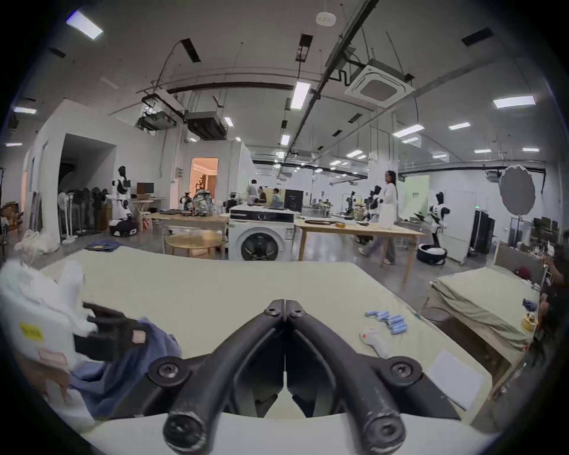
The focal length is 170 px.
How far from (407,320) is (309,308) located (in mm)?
403

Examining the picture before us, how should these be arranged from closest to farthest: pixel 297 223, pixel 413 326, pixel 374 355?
pixel 374 355, pixel 413 326, pixel 297 223

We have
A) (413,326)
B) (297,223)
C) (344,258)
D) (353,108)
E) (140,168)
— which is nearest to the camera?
(413,326)

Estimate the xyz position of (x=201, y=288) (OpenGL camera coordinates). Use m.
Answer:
(-0.355, -0.263, -0.636)

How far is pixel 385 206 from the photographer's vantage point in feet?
6.07

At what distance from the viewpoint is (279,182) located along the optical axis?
798.4 cm

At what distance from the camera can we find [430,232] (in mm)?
3066

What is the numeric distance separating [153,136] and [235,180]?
3627mm

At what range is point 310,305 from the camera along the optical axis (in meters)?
0.61

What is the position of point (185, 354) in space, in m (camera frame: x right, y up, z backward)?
(-0.259, -0.332, -0.306)

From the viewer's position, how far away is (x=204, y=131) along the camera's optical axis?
4.75 meters

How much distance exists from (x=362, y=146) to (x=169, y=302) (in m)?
8.68

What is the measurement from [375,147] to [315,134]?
12.173ft

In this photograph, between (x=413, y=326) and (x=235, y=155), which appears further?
(x=235, y=155)

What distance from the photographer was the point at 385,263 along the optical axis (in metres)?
2.74

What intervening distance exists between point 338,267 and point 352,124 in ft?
28.55

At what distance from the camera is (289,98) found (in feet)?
18.29

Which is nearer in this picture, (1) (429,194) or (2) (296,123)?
(1) (429,194)

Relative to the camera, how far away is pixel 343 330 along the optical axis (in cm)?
46.8

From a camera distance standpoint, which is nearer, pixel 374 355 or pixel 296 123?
pixel 374 355

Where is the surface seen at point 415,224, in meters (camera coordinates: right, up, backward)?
(3.390, 0.091, -3.537)

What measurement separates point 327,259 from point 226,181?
480.7cm

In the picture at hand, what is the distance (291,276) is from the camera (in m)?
0.86
